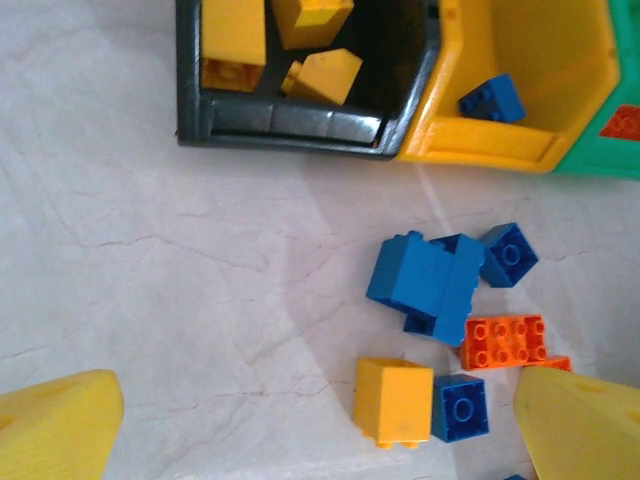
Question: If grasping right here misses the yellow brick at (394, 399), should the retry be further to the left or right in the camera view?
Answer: right

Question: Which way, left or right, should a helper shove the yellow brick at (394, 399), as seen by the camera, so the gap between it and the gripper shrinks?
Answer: left

